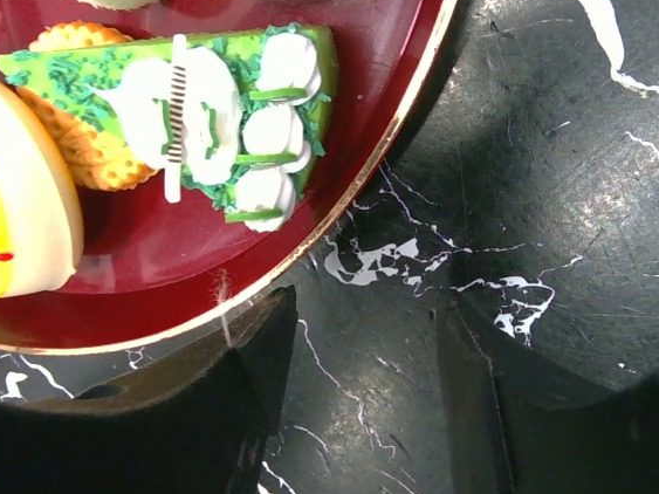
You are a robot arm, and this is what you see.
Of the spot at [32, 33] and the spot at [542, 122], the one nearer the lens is the spot at [542, 122].
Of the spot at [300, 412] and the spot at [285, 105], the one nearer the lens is the spot at [285, 105].
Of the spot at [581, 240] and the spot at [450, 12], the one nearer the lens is the spot at [450, 12].
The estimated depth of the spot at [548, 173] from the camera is 5.2in.
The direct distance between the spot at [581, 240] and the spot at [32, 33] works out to 6.9in.
